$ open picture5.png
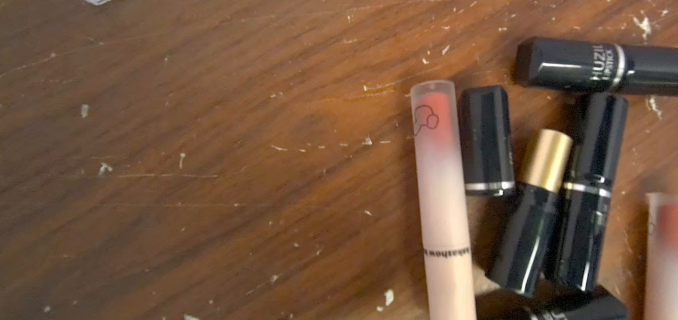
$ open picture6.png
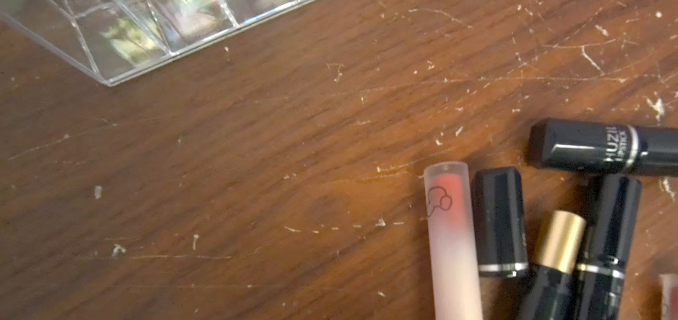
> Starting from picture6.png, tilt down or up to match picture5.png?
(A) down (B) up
(A)
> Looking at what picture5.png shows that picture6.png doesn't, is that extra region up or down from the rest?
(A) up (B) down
(B)
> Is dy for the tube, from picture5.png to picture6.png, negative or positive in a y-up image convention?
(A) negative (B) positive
(A)
